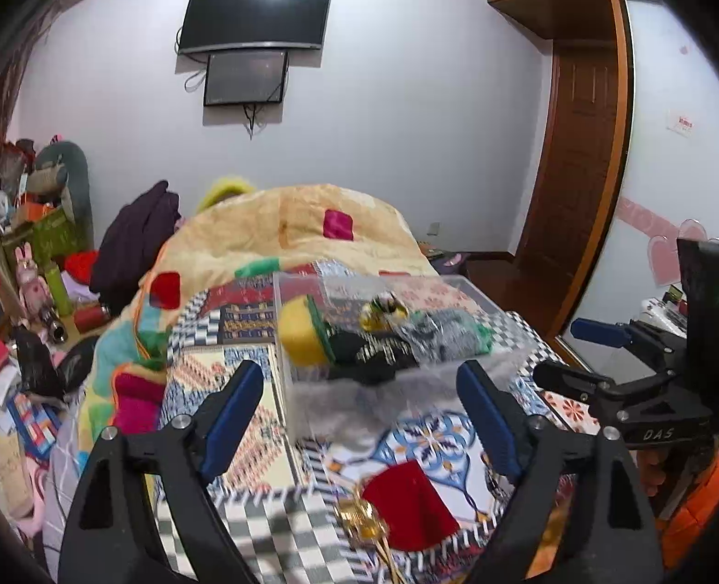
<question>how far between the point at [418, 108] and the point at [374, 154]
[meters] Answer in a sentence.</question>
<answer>Taking depth into account, the point at [418, 108] and the point at [374, 154] are 0.41 metres apart.</answer>
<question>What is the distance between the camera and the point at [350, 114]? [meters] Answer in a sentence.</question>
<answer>Looking through the camera, the point at [350, 114] is about 1.31 metres away.</answer>
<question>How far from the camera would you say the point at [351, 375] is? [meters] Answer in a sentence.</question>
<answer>The point at [351, 375] lies at roughly 0.19 metres from the camera.</answer>
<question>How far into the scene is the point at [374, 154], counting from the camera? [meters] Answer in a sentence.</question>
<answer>In this image, the depth of the point at [374, 154] is roughly 1.48 metres.</answer>
